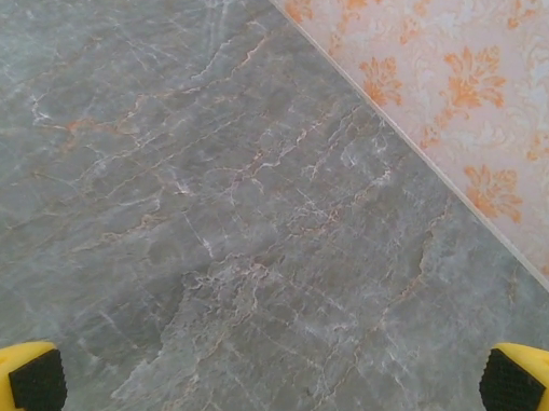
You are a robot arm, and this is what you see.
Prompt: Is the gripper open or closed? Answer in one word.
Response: Open

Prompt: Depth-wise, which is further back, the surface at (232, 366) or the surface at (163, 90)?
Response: surface at (163, 90)

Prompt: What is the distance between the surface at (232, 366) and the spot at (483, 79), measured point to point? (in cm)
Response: 27.1

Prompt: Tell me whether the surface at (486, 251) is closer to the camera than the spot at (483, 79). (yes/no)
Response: Yes.

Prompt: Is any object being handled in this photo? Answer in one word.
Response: No

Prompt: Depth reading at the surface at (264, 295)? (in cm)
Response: 22.5

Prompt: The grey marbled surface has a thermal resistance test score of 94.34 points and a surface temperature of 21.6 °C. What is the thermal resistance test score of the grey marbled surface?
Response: 94.34 points

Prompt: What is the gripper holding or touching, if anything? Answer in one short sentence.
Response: The gripper isn't holding anything.

